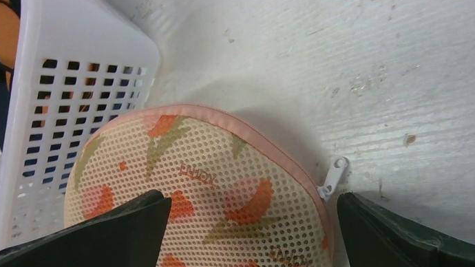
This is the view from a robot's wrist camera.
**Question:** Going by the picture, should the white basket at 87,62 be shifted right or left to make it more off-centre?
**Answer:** left

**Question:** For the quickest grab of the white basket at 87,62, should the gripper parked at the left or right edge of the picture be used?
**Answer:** left

